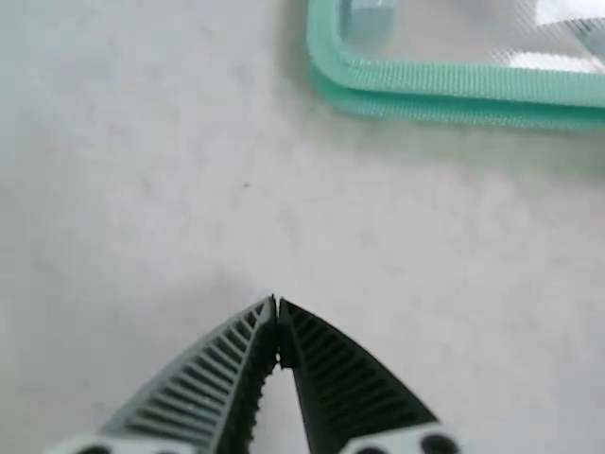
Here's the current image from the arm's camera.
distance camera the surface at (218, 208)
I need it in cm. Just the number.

18.4

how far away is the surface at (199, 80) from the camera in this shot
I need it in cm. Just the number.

19.3

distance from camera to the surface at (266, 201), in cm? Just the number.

18.4

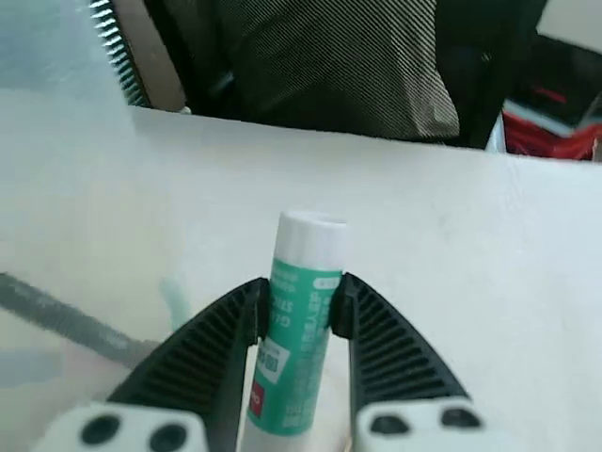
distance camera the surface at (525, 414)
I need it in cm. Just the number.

22.8

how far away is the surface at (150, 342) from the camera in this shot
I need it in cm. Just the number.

24.7

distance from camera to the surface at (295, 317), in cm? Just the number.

12.8

